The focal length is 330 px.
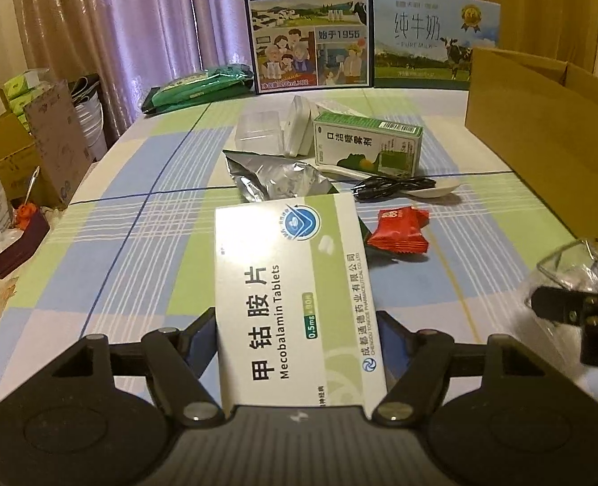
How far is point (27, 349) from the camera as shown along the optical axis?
7.89 inches

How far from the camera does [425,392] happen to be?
6.6cm

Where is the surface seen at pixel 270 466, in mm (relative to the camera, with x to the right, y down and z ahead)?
(-5, 38, 47)

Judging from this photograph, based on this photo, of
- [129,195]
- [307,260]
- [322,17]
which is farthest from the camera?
[322,17]

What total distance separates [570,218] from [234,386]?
1.112 ft

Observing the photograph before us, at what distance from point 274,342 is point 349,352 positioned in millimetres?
31

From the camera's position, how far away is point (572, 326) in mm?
120

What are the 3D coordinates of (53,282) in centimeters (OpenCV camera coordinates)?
(-24.1, 4.0, 26.0)

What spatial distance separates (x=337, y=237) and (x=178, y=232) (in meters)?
0.205

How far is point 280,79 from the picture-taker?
0.569 metres

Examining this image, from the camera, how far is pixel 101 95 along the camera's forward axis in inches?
50.14

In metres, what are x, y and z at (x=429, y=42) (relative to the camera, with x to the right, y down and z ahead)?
(0.248, -0.378, 0.513)

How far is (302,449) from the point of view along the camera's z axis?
5.1cm

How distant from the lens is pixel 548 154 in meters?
0.271

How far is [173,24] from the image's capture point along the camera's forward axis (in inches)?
46.50

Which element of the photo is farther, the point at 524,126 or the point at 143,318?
the point at 524,126

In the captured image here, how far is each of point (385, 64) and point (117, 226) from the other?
1.746 feet

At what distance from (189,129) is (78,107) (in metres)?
1.038

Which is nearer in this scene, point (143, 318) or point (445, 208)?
point (143, 318)

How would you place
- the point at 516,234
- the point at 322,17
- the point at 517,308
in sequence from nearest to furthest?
the point at 517,308 → the point at 516,234 → the point at 322,17

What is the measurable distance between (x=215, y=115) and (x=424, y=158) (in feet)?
1.159

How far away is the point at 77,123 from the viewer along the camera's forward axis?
107.9 cm

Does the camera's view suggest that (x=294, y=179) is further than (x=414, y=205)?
No
